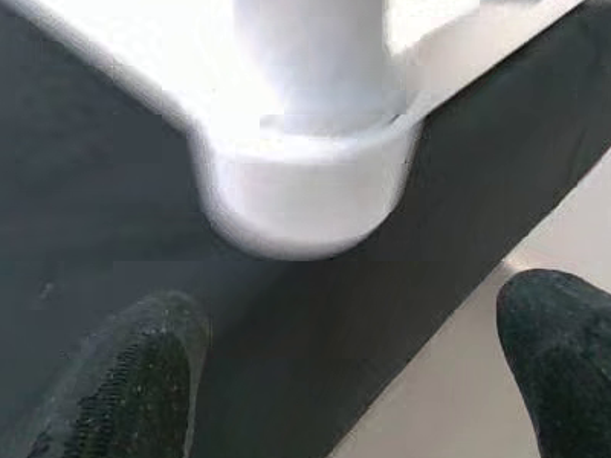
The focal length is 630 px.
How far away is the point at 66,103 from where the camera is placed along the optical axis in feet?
0.77

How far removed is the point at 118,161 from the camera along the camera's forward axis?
216 millimetres

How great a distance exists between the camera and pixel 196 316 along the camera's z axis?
3.87 inches

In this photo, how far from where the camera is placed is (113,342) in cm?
8.0

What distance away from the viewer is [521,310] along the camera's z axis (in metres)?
0.09

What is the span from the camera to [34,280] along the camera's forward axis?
17.8cm

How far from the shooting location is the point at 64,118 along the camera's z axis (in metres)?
0.23

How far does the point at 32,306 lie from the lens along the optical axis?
0.557ft

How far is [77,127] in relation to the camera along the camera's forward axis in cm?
22.6
